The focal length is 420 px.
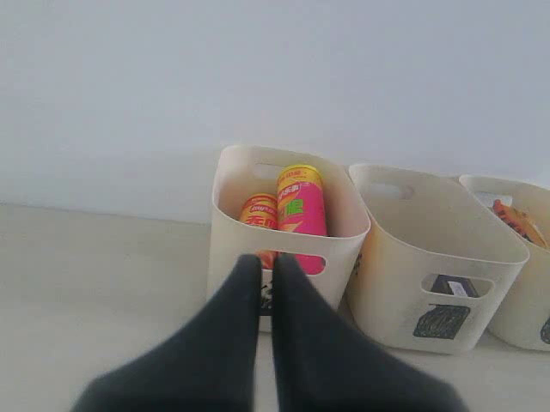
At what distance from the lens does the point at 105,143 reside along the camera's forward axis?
0.621 meters

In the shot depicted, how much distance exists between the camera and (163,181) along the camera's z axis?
2.134 ft

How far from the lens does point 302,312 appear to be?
82 millimetres

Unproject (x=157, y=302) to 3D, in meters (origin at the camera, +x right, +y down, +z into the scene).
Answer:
(-0.138, 0.139, 0.507)

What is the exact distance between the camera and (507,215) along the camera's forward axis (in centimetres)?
63.1

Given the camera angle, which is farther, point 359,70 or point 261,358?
point 359,70

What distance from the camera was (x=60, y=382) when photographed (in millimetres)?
392

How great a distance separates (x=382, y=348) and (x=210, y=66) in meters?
0.418

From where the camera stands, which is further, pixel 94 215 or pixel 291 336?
pixel 94 215

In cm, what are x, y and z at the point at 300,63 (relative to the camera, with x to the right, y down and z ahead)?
(3.7, -16.8, 57.7)

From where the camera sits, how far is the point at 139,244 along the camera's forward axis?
608 millimetres

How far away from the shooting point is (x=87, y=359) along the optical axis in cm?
42.0

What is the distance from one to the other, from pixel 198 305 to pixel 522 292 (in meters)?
0.379

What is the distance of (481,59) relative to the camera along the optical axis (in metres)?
0.581

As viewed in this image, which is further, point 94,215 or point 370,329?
point 94,215

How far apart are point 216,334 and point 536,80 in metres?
0.670

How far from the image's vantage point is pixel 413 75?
23.21 inches

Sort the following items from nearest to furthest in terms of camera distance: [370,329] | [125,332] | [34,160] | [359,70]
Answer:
[125,332], [370,329], [359,70], [34,160]

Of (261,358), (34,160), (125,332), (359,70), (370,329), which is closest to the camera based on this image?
(261,358)

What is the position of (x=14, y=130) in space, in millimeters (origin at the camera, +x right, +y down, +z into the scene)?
(-368, -79, 608)

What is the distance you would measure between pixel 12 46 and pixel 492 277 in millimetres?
641

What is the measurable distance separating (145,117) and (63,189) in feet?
0.579

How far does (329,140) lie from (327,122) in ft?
0.095
